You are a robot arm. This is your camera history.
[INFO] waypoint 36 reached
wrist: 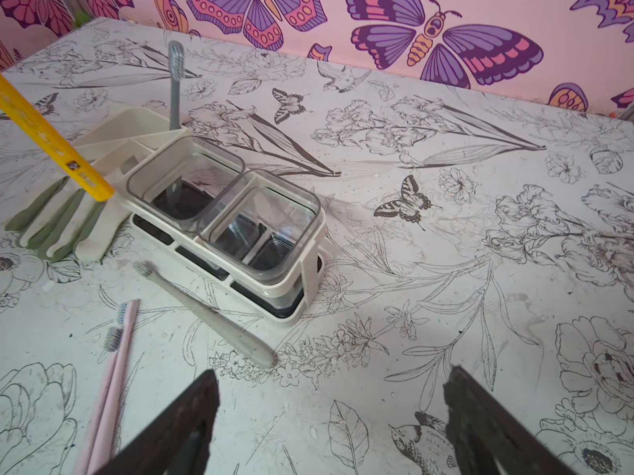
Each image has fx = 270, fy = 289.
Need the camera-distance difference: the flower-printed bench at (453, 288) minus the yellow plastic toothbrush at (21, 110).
125mm.
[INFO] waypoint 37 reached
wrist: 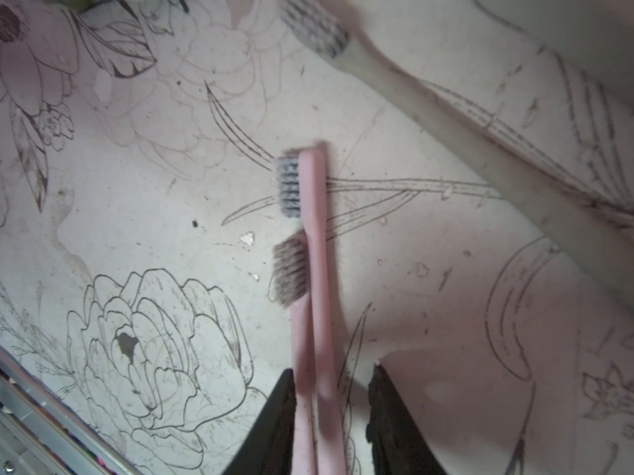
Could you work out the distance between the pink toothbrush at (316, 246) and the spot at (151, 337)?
103mm.
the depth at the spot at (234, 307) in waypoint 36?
286mm.
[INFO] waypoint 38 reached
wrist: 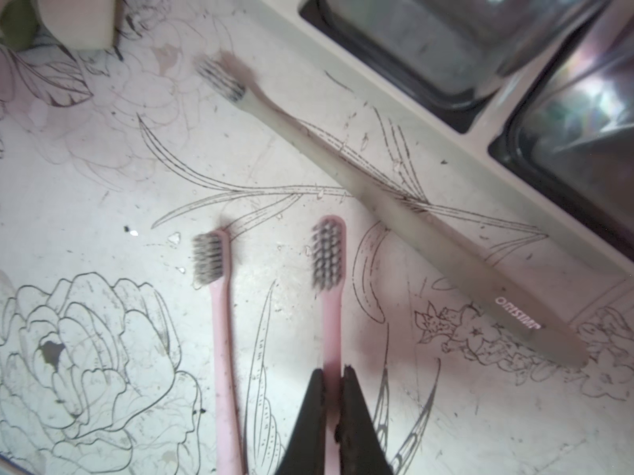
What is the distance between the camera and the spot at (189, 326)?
133mm.
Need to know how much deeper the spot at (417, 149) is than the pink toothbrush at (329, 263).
22mm.
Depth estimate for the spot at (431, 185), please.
106mm.
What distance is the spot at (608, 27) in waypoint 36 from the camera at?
393mm.
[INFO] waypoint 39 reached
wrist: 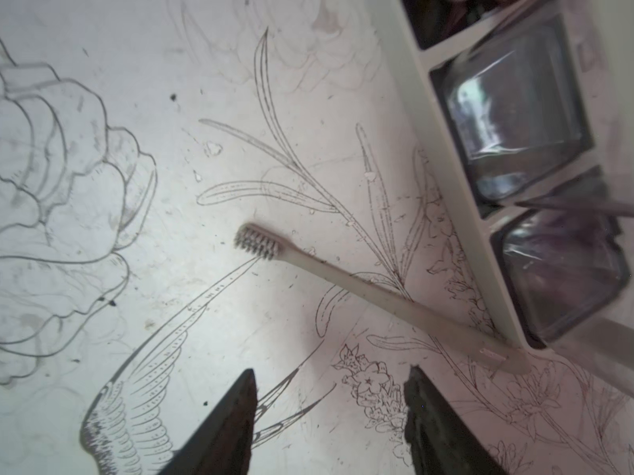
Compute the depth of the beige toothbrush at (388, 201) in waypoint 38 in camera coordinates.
104mm.
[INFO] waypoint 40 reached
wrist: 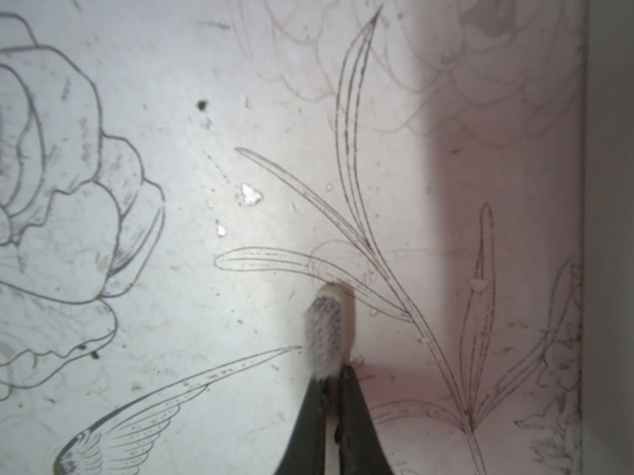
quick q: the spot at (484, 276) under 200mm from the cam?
Yes.
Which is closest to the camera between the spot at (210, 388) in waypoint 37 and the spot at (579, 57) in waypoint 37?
The spot at (579, 57) in waypoint 37.
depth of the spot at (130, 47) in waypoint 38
123mm.
